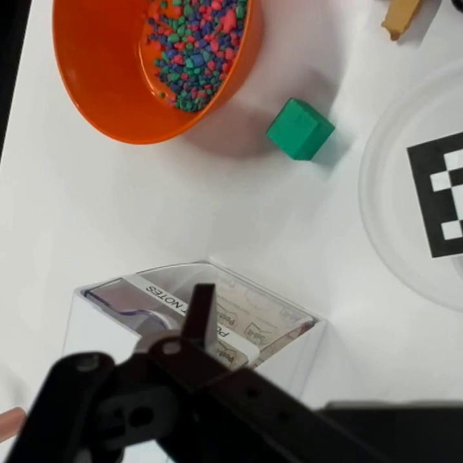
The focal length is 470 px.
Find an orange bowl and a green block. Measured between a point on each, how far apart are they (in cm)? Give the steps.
Orange bowl: pixel (105, 56), depth: about 38.3 cm
Green block: pixel (299, 130), depth: about 31.4 cm
Offset in the image plane: about 16.9 cm
Depth offset = 38.3 - 31.4 = 6.9 cm
Total distance = sqrt(offset in the image plane^2 + depth offset^2) = sqrt(16.9^2 + 6.9^2) = 18.3 cm
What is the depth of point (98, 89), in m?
0.37
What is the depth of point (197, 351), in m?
0.12
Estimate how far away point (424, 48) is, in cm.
29.4
